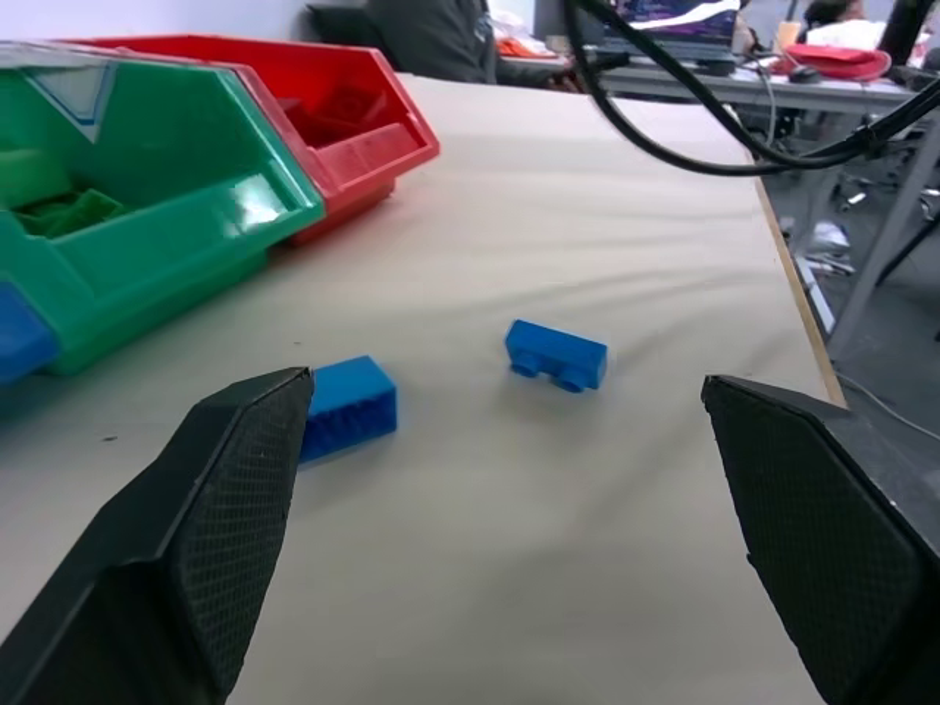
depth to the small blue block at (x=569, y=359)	0.20 m
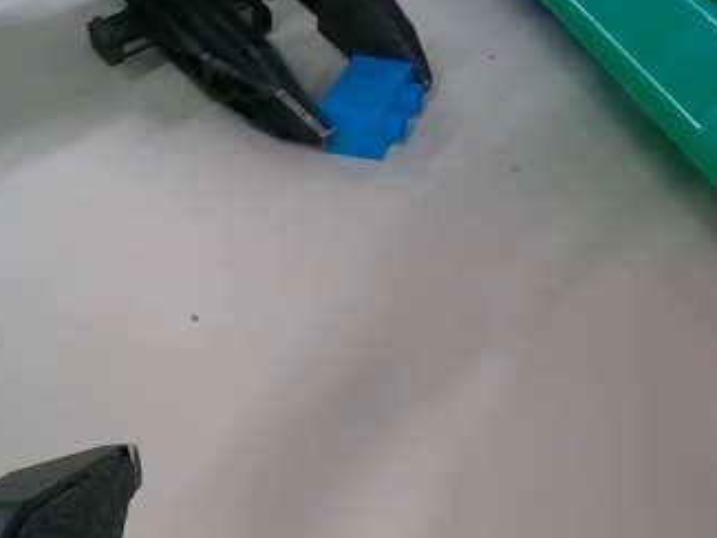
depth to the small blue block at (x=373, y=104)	0.25 m
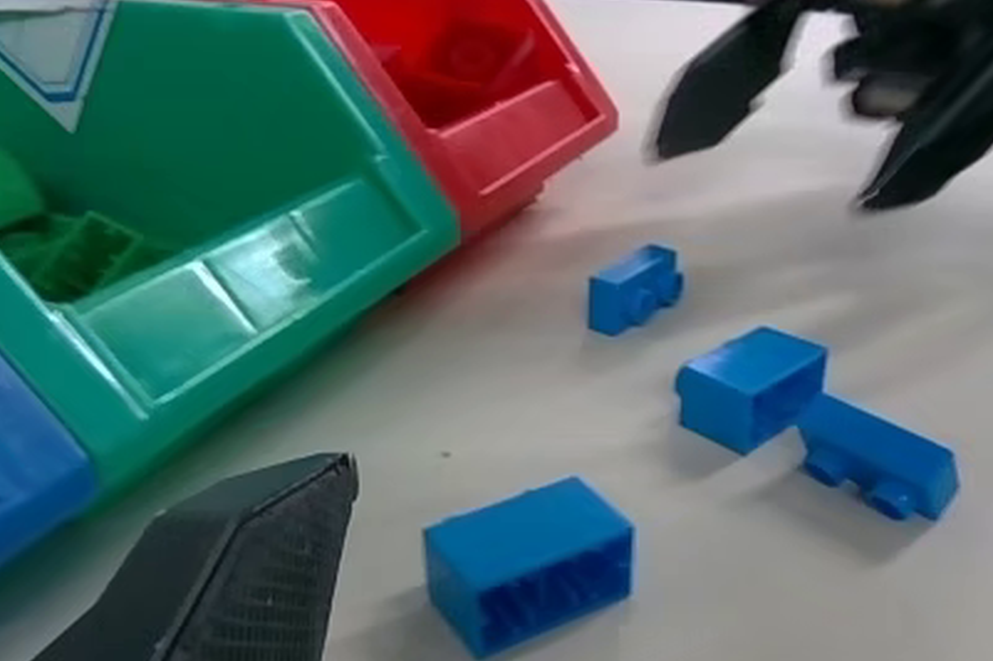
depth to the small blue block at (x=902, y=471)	0.20 m
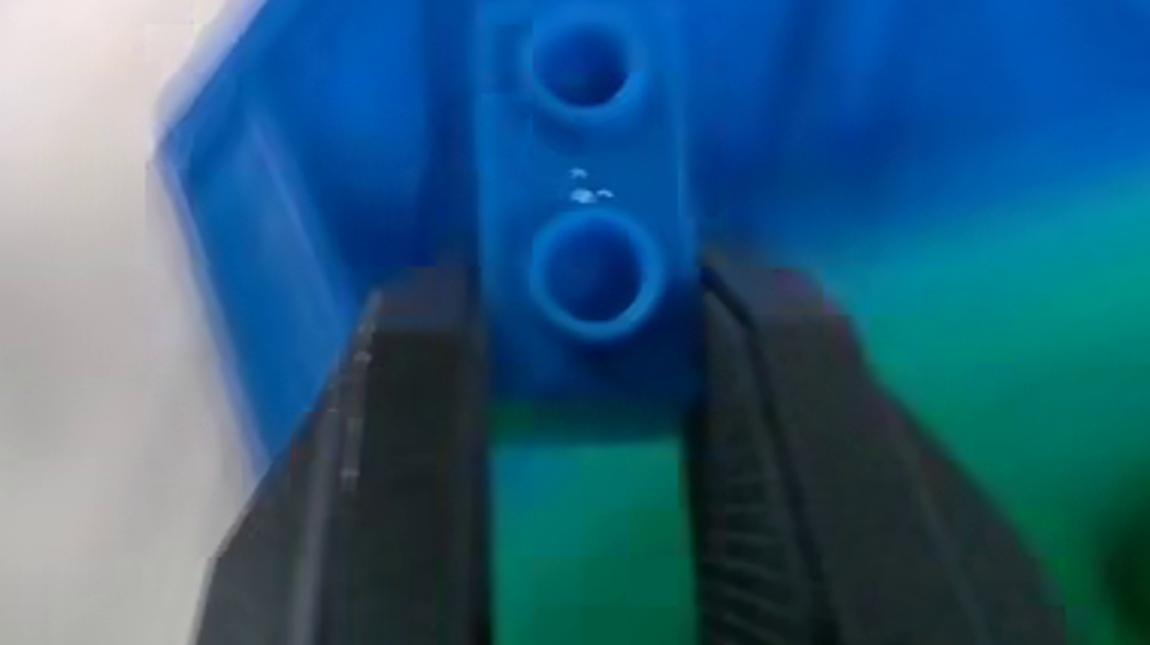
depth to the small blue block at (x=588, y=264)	0.09 m
